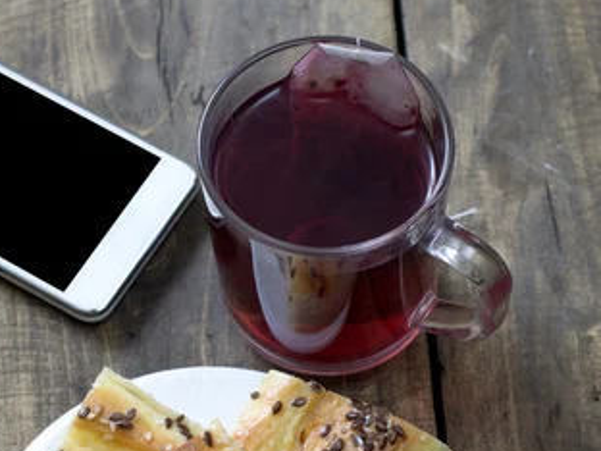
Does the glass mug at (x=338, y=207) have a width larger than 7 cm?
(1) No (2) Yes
2
